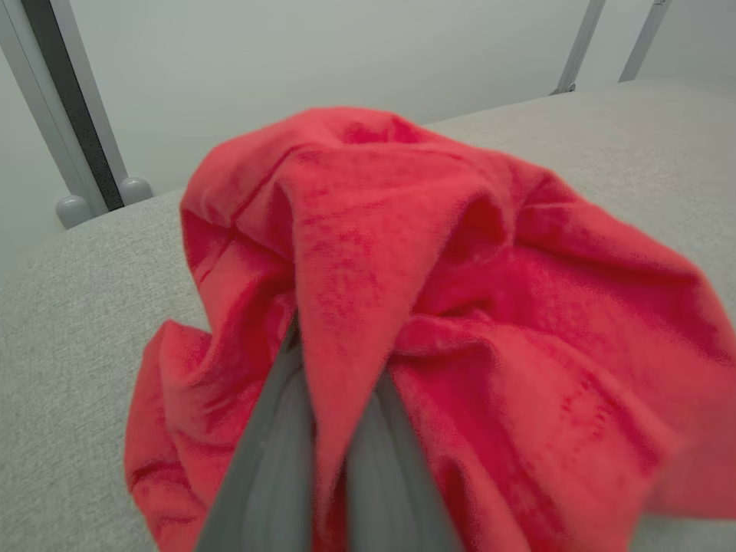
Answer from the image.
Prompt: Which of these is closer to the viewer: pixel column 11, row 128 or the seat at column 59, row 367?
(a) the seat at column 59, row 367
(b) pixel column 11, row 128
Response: a

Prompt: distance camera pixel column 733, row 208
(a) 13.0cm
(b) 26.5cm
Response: b

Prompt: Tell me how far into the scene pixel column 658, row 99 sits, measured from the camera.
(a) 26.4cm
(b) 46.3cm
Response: b

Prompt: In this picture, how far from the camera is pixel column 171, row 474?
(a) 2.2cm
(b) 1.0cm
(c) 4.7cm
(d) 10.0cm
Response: d

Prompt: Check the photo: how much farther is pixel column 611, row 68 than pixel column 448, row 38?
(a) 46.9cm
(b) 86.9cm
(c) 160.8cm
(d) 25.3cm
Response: d

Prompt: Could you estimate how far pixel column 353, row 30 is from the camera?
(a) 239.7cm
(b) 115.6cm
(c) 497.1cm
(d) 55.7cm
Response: d

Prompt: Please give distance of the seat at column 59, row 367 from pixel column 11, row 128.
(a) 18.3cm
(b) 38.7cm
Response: b

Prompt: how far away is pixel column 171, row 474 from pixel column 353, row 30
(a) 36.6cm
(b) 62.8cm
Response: b

